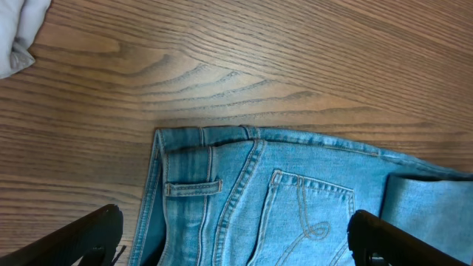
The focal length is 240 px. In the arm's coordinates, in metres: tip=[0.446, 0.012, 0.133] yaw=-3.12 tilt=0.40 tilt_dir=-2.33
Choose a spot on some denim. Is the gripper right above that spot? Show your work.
Denim: pixel (256, 191)
Going straight down, the gripper lands at: (198, 151)
Gap right in the image ~ 0.056 m
Gap up in the image ~ -0.043 m
Image right, in the arm's axes = (cos(yaw), sin(yaw)) = (cos(-3.12), sin(-3.12)) = (-1.000, -0.022)
Image up, in the arm's axes = (-sin(yaw), cos(yaw)) = (0.022, -1.000)
Move = gap right * image right + gap up * image up = 0.056 * (-1.000, -0.022) + (-0.043) * (0.022, -1.000) = (-0.057, 0.042) m
Goal = tip + move = (0.446, 0.012) + (-0.057, 0.042) = (0.389, 0.054) m
Distance to move = sqrt((-0.057)**2 + 0.042**2) = 0.071 m
Lined up (within 0.02 m)? 0.071 >= 0.02, so no
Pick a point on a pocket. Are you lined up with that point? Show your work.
Pocket: pixel (309, 206)
Going straight down, the gripper lands at: (198, 151)
Gap right in the image ~ 0.120 m
Gap up in the image ~ -0.072 m
Image right, in the arm's axes = (cos(yaw), sin(yaw)) = (cos(-3.12), sin(-3.12)) = (-1.000, -0.022)
Image up, in the arm's axes = (-sin(yaw), cos(yaw)) = (0.022, -1.000)
Move = gap right * image right + gap up * image up = 0.120 * (-1.000, -0.022) + (-0.072) * (0.022, -1.000) = (-0.122, 0.069) m
Goal = tip + move = (0.446, 0.012) + (-0.122, 0.069) = (0.324, 0.081) m
Distance to move = sqrt((-0.122)**2 + 0.069**2) = 0.140 m
Lined up (within 0.02 m)? 0.140 >= 0.02, so no
